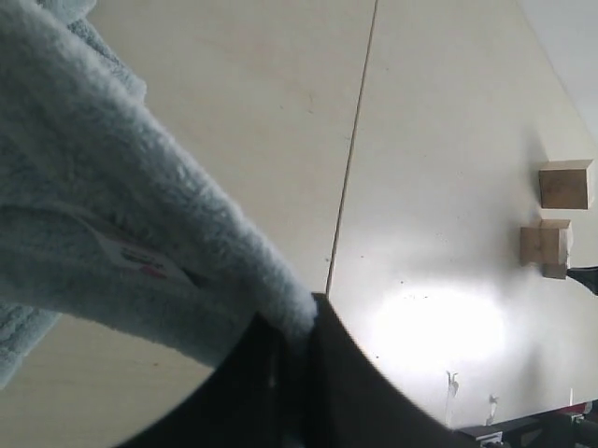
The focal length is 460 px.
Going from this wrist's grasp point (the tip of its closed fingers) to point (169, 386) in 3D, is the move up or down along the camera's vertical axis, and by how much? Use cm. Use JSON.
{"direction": "down", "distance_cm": 8.7}

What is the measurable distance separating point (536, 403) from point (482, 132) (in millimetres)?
551

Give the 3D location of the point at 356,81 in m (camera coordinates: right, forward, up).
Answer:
(0.058, 0.453, 0.120)

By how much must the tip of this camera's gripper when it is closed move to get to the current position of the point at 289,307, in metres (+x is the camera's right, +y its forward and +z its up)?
(-0.001, -0.017, 0.009)

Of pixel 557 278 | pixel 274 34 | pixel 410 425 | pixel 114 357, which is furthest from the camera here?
pixel 557 278

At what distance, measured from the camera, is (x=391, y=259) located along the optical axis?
502 millimetres

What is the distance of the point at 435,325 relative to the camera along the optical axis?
1.904 ft

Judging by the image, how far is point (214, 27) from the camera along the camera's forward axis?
0.327 meters

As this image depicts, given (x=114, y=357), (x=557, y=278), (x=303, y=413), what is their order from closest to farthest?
(x=303, y=413) → (x=114, y=357) → (x=557, y=278)

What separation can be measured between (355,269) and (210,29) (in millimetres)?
257

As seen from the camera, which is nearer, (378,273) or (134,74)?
(134,74)

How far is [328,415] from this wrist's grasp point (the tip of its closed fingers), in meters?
0.052

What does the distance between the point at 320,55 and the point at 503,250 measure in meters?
0.505

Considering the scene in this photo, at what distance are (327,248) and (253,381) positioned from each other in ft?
1.139

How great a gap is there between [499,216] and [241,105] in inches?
21.29

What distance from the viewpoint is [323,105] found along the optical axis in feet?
1.366

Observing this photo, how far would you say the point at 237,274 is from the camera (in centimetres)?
11.2

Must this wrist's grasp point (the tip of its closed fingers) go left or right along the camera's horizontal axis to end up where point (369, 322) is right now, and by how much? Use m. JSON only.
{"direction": "right", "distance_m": 0.075}

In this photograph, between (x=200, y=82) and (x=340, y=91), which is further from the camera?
(x=340, y=91)

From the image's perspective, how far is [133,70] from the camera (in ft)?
0.929

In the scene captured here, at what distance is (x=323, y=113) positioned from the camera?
41.6 cm

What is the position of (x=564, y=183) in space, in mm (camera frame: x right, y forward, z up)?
(515, 895, 40)

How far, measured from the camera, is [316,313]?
10.4 cm

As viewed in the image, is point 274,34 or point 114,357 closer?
point 114,357

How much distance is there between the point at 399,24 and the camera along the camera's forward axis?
0.511m

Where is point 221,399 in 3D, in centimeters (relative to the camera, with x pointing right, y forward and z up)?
(-1.2, 7.1, -3.0)

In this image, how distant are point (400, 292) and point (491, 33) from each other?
0.447 m
